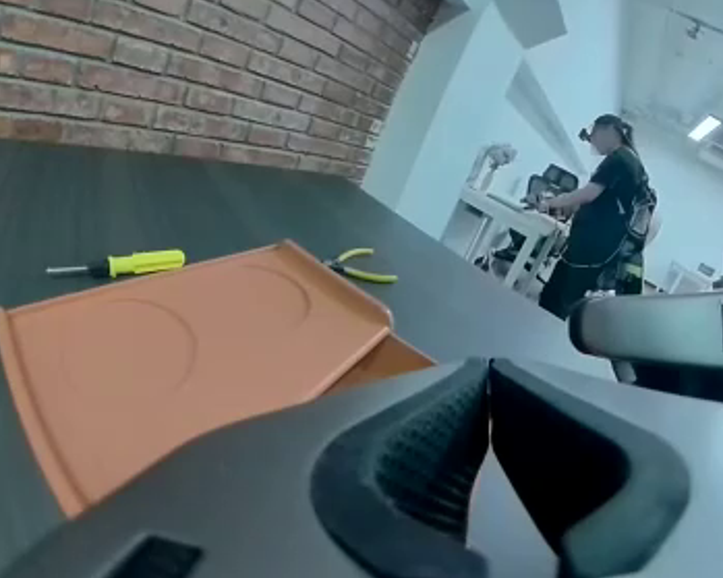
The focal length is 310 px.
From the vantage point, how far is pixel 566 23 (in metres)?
0.74

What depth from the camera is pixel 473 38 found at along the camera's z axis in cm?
76.1

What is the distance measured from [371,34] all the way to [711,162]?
17.604 ft

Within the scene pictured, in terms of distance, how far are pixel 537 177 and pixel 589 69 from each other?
3.473ft

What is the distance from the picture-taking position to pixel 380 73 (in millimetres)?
888

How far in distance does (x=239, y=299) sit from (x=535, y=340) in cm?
42.7

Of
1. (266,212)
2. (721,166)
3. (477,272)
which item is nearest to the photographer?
(266,212)

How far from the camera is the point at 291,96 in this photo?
2.577 ft

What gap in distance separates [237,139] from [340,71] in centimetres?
35.4

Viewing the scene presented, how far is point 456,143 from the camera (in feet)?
3.55

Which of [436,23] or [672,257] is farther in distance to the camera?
[672,257]

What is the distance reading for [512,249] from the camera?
2908mm

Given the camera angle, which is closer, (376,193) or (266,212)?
(266,212)

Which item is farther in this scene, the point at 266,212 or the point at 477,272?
the point at 477,272

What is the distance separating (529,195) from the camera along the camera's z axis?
2.32 metres

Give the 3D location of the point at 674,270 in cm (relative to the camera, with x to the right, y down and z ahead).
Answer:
(463.5, -0.6, 321.6)

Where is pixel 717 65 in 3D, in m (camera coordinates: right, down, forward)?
(3.479, -2.185, 1.220)

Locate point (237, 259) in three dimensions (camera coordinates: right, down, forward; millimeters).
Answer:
(-108, -22, 286)

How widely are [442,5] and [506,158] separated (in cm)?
100.6

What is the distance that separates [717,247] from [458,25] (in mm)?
5281

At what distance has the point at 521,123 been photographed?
177.2 cm

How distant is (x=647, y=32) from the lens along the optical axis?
155.2 cm

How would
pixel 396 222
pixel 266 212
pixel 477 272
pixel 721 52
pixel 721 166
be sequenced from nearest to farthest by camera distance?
1. pixel 266 212
2. pixel 477 272
3. pixel 396 222
4. pixel 721 52
5. pixel 721 166
